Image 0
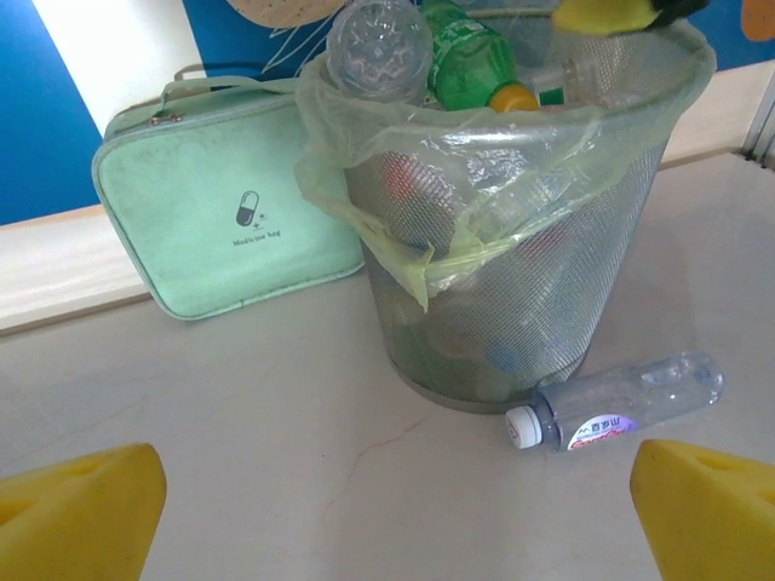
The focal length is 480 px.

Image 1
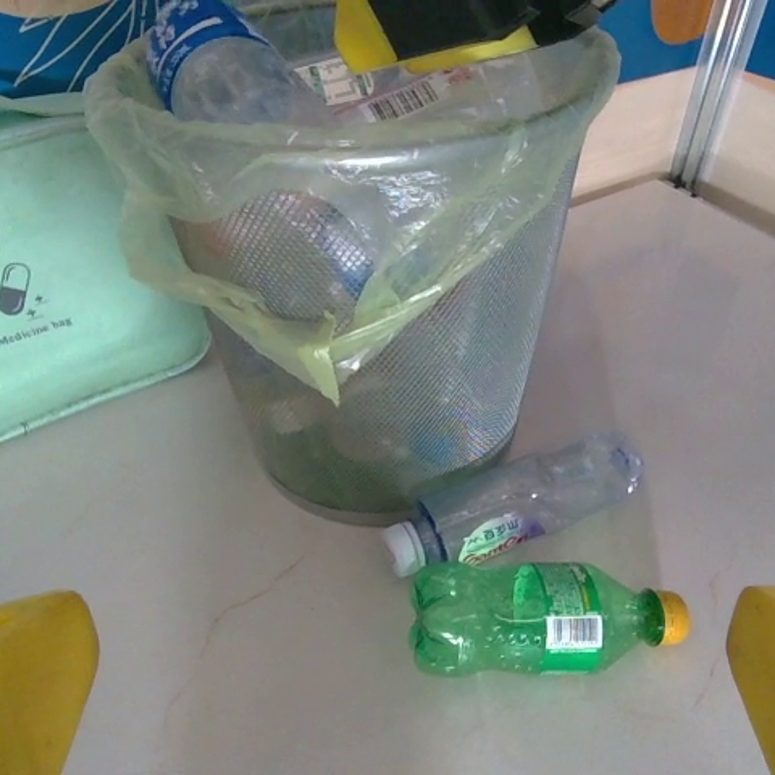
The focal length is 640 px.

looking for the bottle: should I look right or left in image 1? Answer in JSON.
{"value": "right"}
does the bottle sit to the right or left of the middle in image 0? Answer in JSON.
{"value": "right"}
